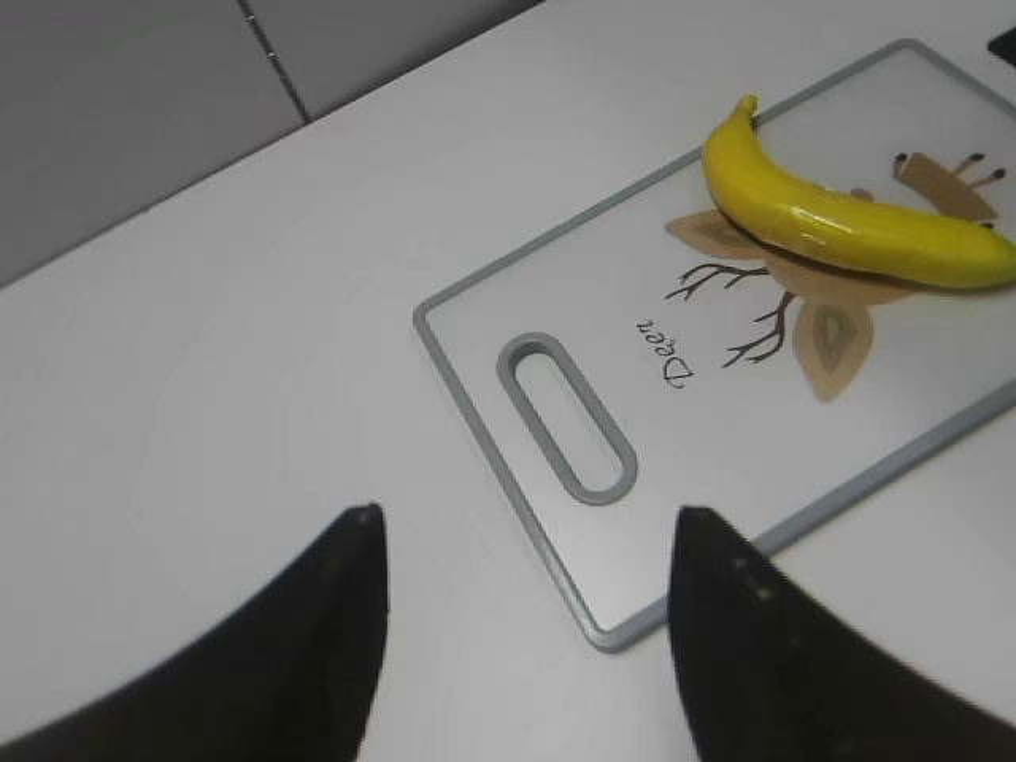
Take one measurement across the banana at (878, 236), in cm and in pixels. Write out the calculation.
True span ≈ 15.7 cm
Edge pixels: (709, 140), (970, 288)
Apparent span = √((970 − 709)² + (288 − 140)²) = 300 px
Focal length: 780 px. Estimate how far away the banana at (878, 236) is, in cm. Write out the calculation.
Distance = focal length × true span ÷ apparent span = 780 × 15.7 ÷ 300 = 40.8 cm
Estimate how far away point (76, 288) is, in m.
0.549
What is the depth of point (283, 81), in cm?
55.6
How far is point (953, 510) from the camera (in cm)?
35.6
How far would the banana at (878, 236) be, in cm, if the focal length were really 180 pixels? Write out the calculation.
Distance = focal length × true span ÷ apparent span = 180 × 15.7 ÷ 300 = 9.4 cm
